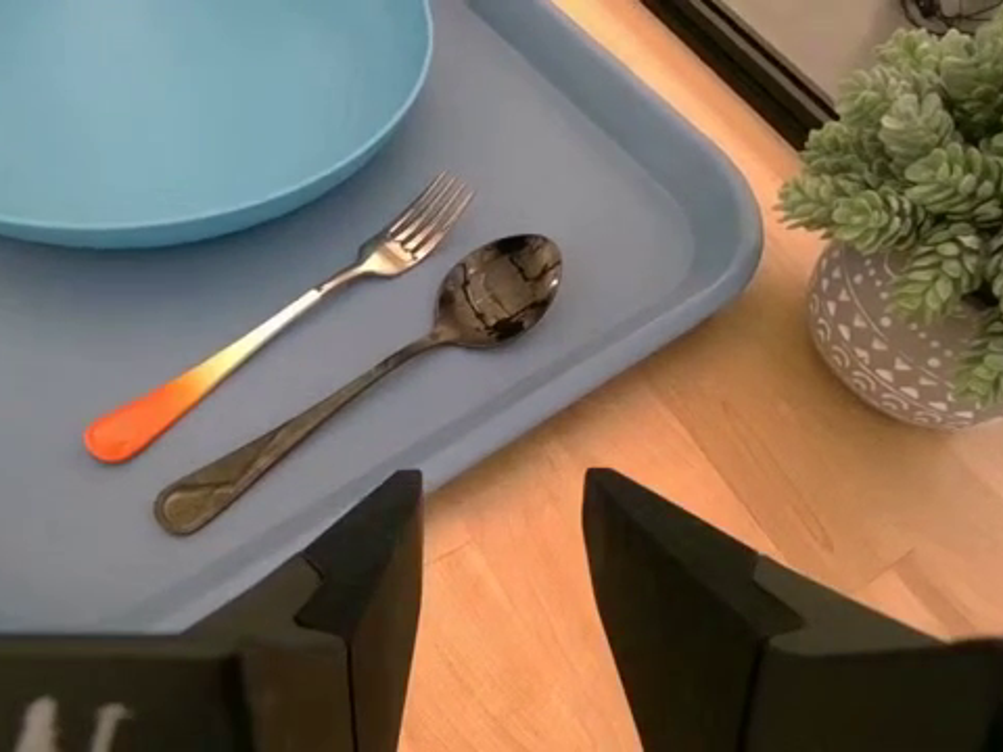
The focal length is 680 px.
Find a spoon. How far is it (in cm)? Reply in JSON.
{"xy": [500, 289], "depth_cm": 25.0}
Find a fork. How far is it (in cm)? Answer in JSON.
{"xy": [124, 431], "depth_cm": 22.1}
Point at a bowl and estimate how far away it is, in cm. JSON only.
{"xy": [95, 124], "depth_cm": 28.8}
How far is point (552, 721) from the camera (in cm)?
19.5
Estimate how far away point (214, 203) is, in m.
0.275
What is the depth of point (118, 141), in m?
0.284
